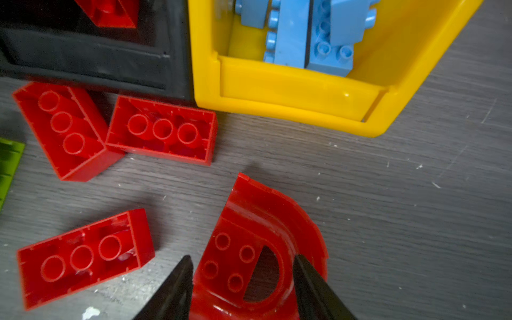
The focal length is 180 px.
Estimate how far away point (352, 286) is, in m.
0.126
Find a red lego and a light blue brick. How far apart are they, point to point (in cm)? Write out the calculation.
Red lego: pixel (105, 249), depth ≈ 10.8 cm
Light blue brick: pixel (287, 39), depth ≈ 11.3 cm
Difference in the image plane ≈ 16.4 cm
Depth difference = 11.3 - 10.8 = 0.5 cm
Total distance = √(difference in the image plane² + depth difference²) = √(16.4² + 0.5²) = 16.4 cm
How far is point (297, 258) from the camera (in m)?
0.088
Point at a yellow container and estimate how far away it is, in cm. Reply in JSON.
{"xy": [358, 103], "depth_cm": 10.3}
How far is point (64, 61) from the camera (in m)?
0.102
